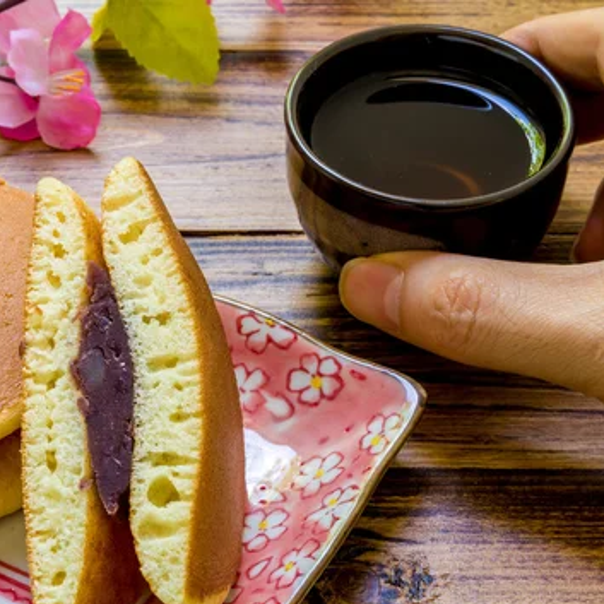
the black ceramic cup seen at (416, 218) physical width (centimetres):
7
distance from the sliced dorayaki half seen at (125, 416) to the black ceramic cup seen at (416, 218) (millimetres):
85
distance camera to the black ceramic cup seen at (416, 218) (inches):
15
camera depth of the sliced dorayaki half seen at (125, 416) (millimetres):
358
